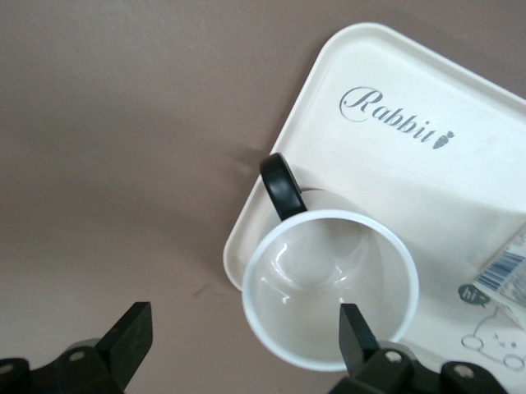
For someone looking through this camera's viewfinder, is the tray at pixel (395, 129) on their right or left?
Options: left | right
right
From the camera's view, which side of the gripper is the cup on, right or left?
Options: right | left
right
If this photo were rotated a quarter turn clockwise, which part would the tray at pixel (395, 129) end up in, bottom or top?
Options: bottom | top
bottom
